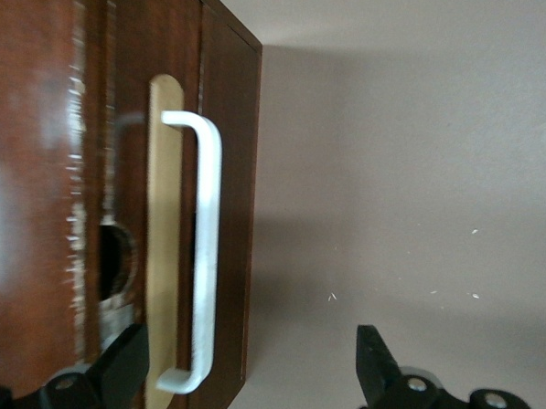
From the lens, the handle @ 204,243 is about 200 millimeters away.
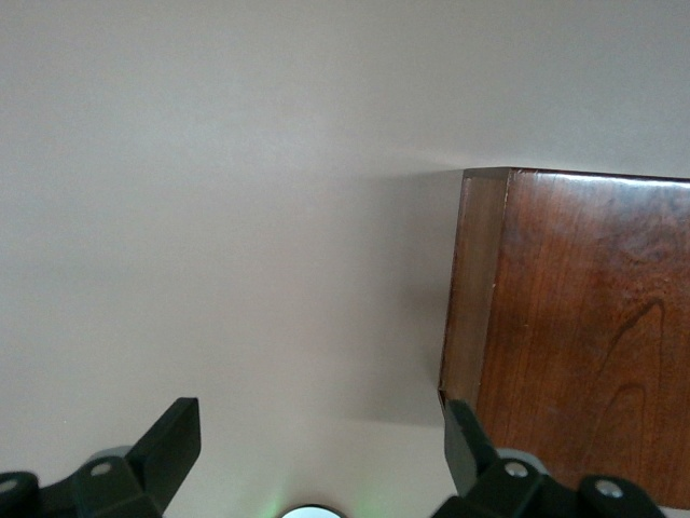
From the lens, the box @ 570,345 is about 417 millimeters away.
